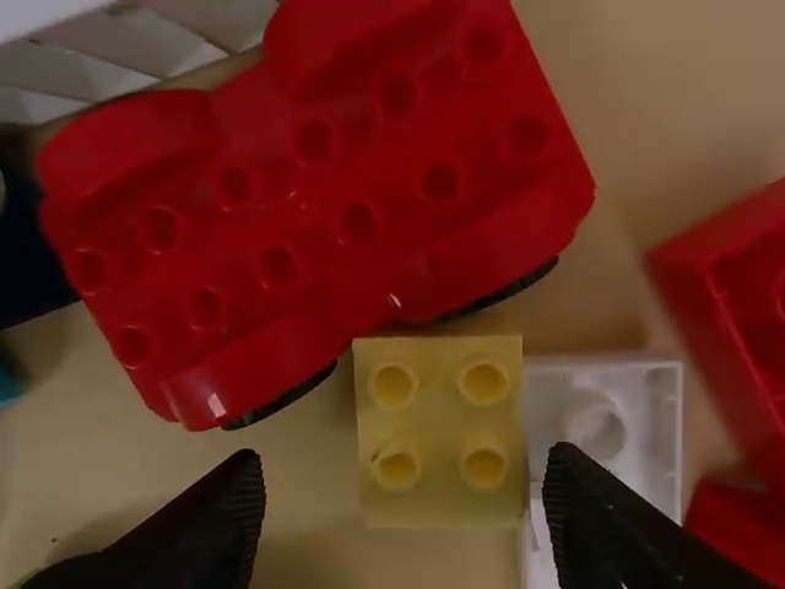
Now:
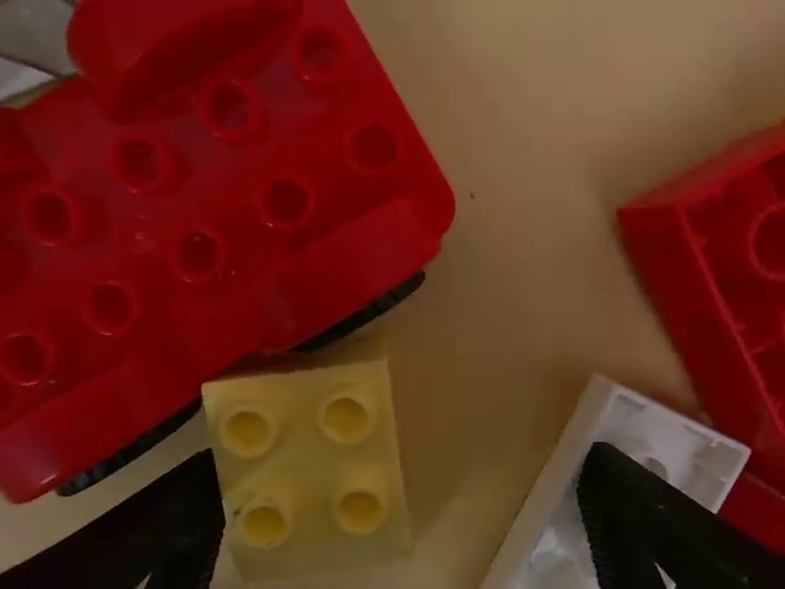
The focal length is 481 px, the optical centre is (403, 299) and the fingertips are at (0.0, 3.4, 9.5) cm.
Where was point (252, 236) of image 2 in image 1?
[408, 210]
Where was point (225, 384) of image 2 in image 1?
[375, 341]
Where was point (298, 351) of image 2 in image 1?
[431, 320]
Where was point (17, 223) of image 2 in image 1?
[202, 191]
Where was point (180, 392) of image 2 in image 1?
[328, 349]
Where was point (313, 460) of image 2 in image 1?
[445, 419]
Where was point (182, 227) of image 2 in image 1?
[347, 200]
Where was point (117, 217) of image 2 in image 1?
[292, 189]
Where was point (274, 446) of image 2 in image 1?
[413, 401]
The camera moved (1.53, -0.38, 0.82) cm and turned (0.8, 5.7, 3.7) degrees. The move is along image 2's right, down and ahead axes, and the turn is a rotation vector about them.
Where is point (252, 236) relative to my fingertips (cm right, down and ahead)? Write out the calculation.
In image 1: (408, 210)
Lens distortion: small
Corrected for the turn = (408, 210) rotated by (-0.8, -5.7, -3.7) degrees = (355, 218)
Disparity in x = 355 - 252 = 103 px
Pixels from centre = 355 - 403 = -48 px
Depth = (focal length * move right - pixels from centre * move ahead) / disparity = (481 * 1.53 - (-48) * 0.82) / 103 = (735.93 - (-39.36)) / 103 = 775.29 / 103 = 7.5 cm
Right of the camera = (x - centre x) * depth / focal length = (252 - 403) * 7.5 / 481 = -2.4 cm
Down from the camera = (y - centre y) * depth / focal length = (236 - 299) * 7.5 / 481 = -1.0 cm
From the fingertips = (right, down, depth) - fingertips = (-2.4, -1.0, 7.5) - (0.0, 3.4, 9.5) = (-2.4, -4.4, -2.0) cm
Would the fingertips close on that exact spot? no
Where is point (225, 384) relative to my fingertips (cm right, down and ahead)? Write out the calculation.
In image 1: (375, 341)
Lens distortion: small
Corrected for the turn = (375, 341) rotated by (-0.8, -5.7, -3.7) degrees = (330, 352)
Disparity in x = 330 - 225 = 105 px
Pixels from centre = 330 - 403 = -73 px
Depth = (focal length * move right - pixels from centre * move ahead) / disparity = (481 * 1.53 - (-73) * 0.82) / 105 = (735.93 - (-59.86)) / 105 = 795.79 / 105 = 7.6 cm
Right of the camera = (x - centre x) * depth / focal length = (225 - 403) * 7.6 / 481 = -2.8 cm
Down from the camera = (y - centre y) * depth / focal length = (384 - 299) * 7.6 / 481 = 1.3 cm
From the fingertips = (right, down, depth) - fingertips = (-2.8, 1.3, 7.6) - (0.0, 3.4, 9.5) = (-2.8, -2.1, -1.9) cm
Would the fingertips close on that exact spot? no
